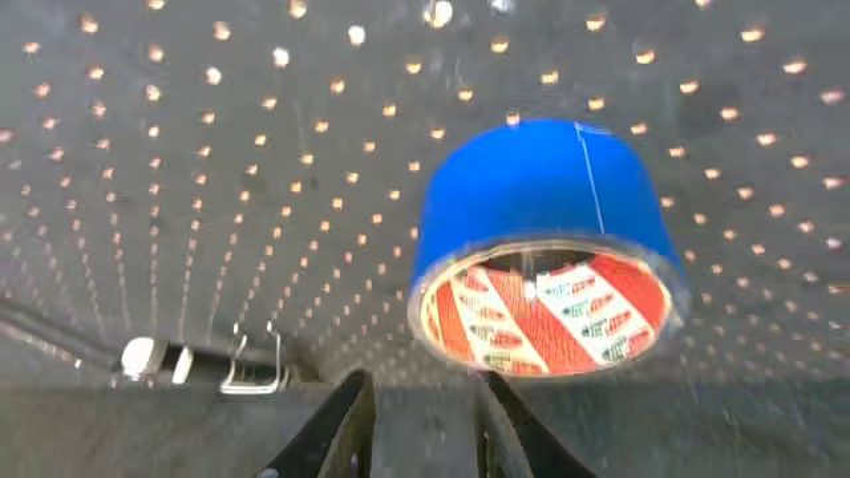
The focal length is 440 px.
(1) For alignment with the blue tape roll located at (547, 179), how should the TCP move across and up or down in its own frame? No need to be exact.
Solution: Right: 3 centimeters, up: 3 centimeters
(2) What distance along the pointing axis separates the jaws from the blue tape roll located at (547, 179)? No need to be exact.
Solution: Approximately 4 centimeters
